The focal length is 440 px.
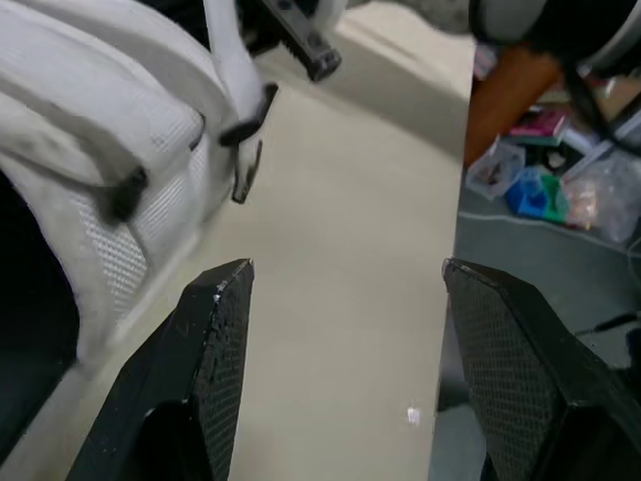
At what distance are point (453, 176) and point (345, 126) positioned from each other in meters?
0.069

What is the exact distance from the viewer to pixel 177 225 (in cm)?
11.4

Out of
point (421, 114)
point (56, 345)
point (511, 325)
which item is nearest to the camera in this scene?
point (511, 325)

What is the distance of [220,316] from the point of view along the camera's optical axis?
76mm

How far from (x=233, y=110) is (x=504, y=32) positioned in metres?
0.178

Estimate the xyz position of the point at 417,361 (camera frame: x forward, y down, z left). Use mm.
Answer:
(174, 48, -38)

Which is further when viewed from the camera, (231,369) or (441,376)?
(441,376)

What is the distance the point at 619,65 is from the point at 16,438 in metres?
0.303

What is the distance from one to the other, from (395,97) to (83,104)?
0.204 meters

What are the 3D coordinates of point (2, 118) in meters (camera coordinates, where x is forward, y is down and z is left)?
(0.077, -0.022, 0.058)

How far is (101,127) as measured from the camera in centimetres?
8.7

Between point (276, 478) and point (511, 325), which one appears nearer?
point (511, 325)

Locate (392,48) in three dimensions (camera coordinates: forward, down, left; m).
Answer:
(0.289, -0.128, -0.048)

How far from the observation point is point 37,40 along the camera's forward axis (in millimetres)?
89

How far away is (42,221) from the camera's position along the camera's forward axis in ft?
0.262

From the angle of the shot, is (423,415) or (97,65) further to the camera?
(423,415)

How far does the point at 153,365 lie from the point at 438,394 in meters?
0.136

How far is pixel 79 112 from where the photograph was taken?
0.085 meters

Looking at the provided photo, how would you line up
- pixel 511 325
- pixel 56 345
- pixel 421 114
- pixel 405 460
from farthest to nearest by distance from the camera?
pixel 421 114 → pixel 405 460 → pixel 56 345 → pixel 511 325

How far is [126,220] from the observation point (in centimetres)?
9.3

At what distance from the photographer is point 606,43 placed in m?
0.226

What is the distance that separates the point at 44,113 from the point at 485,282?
0.091 meters

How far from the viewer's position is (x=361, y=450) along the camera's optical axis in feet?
0.482
